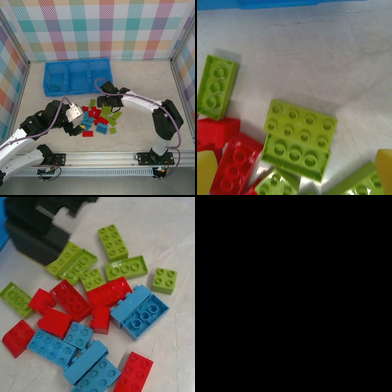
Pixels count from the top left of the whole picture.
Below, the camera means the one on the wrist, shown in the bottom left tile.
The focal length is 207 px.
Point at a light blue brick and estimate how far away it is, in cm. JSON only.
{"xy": [95, 382], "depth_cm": 26.0}
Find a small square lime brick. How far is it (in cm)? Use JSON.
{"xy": [164, 278], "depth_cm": 30.4}
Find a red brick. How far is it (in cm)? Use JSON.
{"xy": [132, 379], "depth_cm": 25.9}
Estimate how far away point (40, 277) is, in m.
0.347
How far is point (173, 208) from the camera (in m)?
0.373
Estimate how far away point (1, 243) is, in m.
0.356
